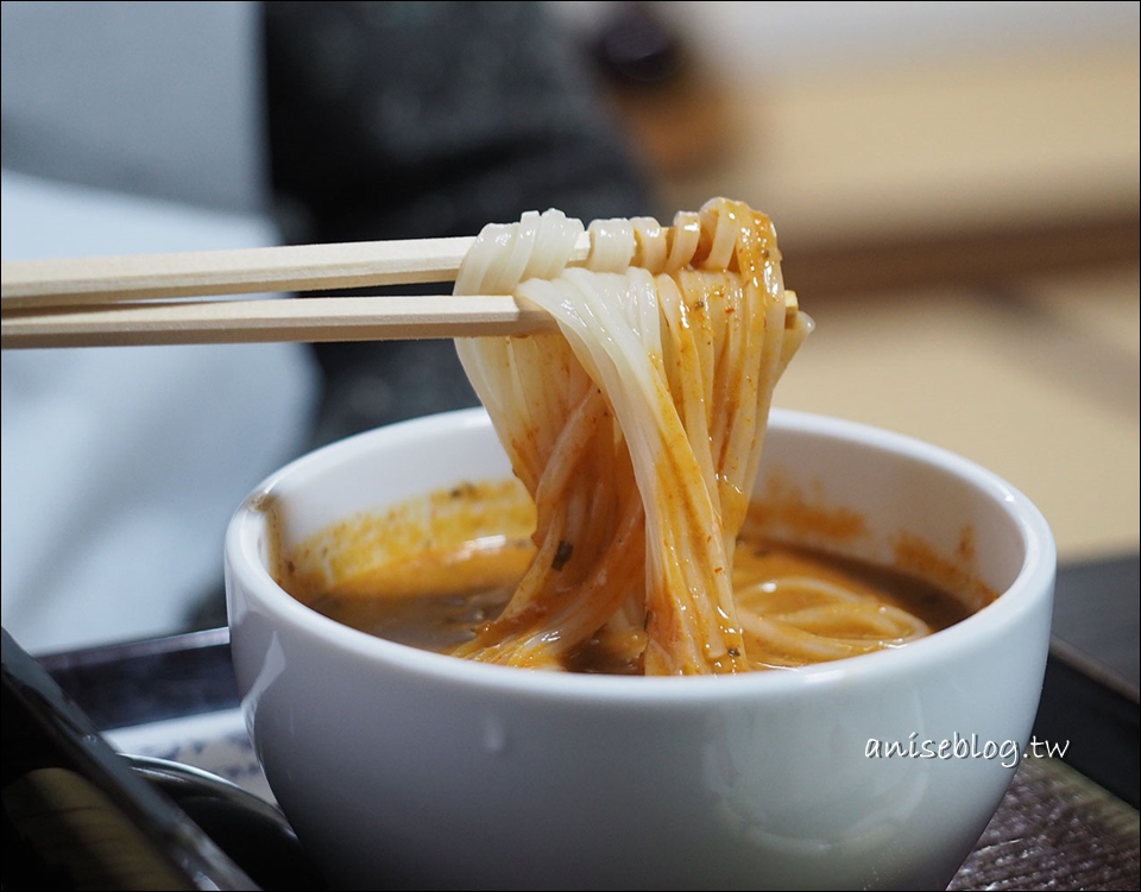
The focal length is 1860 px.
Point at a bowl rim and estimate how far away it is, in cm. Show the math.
Location: (647, 687)
Endpoints: (231, 580), (1051, 586)
Span in pixels = √((1051 − 231)² + (586 − 580)²) = 820 px
Physical span ≈ 11.8 cm
Depth = focal length × physical span / span in pixels = 1860 × 11.8 / 820 = 26.8 cm
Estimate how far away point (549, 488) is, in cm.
33.3
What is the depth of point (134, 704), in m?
0.36
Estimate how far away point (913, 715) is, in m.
0.26
